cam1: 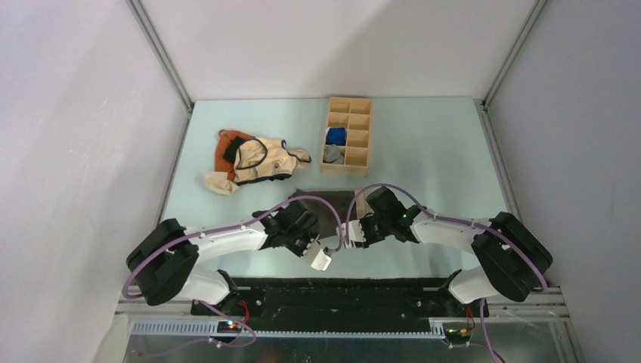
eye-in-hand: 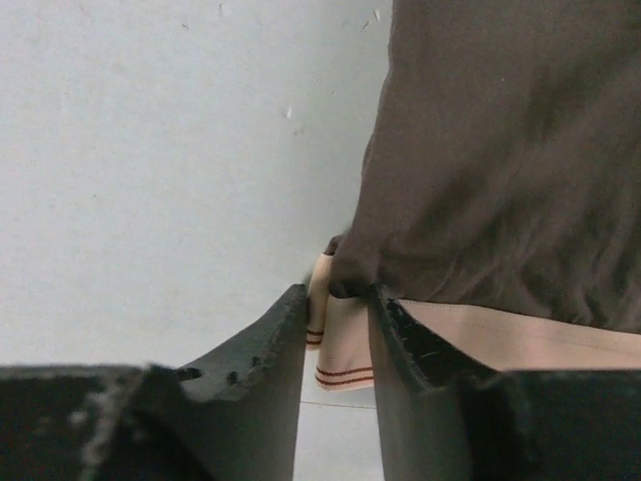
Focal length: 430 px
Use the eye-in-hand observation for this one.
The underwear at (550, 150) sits 14.4 cm from the camera.
